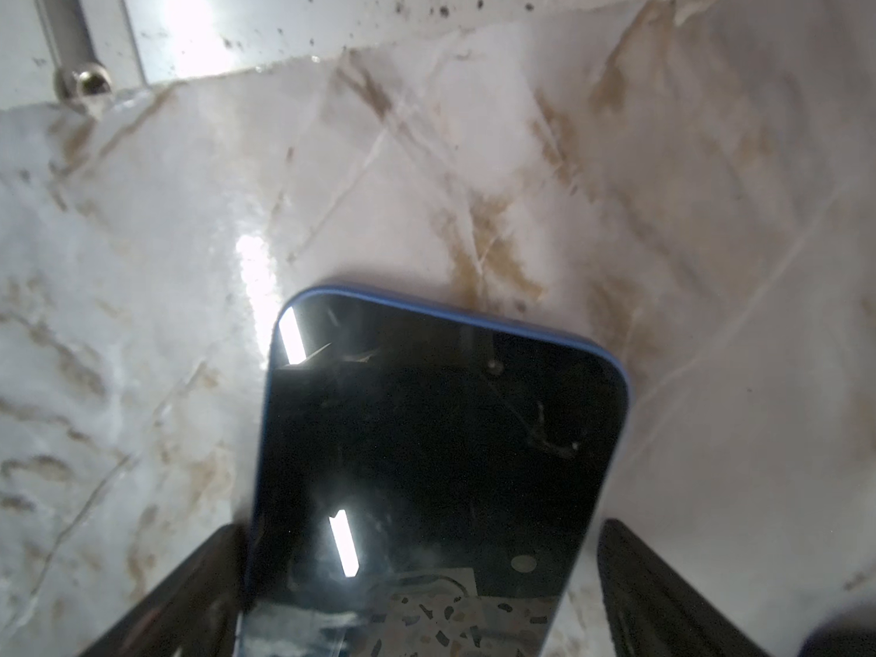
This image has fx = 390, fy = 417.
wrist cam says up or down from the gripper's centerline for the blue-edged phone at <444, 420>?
up
